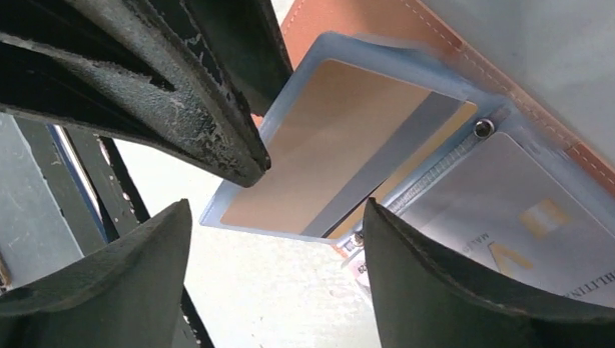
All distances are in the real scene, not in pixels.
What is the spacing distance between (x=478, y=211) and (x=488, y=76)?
0.04 meters

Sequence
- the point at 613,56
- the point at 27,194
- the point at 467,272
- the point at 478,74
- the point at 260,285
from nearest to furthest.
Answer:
1. the point at 467,272
2. the point at 613,56
3. the point at 478,74
4. the point at 260,285
5. the point at 27,194

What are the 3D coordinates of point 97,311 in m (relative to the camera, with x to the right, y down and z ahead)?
(-0.036, 0.024, 0.072)

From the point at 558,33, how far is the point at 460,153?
4.2 centimetres

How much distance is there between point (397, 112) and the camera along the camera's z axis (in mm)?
121

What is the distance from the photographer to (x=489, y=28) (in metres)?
0.13

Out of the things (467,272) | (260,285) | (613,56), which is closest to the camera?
(467,272)

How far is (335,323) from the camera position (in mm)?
224

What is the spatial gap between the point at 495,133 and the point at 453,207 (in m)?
0.03

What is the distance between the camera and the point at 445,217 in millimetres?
147

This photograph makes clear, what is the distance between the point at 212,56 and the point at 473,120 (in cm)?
8.2

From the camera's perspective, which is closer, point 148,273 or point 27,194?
point 148,273

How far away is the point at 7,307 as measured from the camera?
0.06 meters

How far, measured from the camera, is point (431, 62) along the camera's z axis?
0.428ft

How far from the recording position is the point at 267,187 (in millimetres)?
138

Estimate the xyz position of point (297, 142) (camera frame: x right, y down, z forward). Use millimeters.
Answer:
(-3, -9, 123)

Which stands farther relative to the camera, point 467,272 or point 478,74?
point 478,74

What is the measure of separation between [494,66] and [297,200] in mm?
75

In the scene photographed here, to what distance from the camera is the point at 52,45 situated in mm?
82

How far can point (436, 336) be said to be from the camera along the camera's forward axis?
0.08m

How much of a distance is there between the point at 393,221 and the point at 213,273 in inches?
7.01

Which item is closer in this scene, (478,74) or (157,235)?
(157,235)

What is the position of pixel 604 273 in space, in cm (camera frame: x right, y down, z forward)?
(8.1, 2.7, 12.3)
